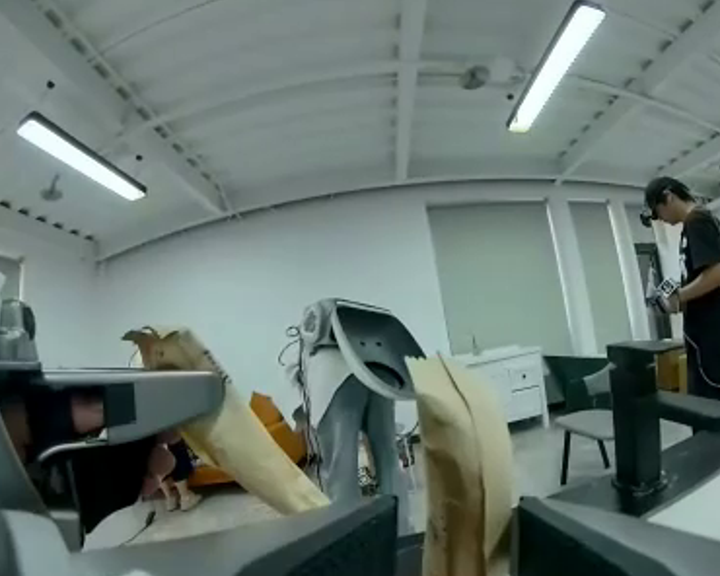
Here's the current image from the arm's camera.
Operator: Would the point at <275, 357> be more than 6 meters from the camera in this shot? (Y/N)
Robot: N
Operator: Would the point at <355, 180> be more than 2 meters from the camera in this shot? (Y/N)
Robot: Y
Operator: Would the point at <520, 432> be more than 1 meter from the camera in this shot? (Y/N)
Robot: Y
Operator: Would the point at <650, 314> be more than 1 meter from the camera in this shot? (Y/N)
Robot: Y
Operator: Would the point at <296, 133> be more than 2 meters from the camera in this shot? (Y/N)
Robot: Y
